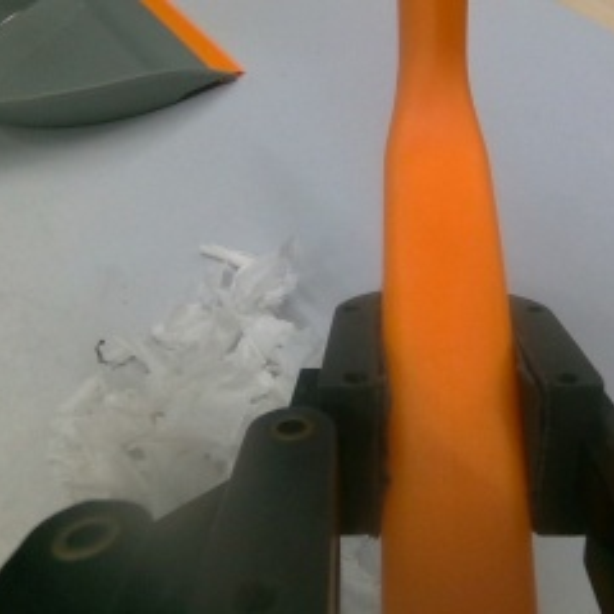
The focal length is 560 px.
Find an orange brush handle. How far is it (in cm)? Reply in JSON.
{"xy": [456, 520], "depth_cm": 7.7}
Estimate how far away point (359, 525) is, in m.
0.08
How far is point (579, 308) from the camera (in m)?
0.21
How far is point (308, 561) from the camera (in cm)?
5.0
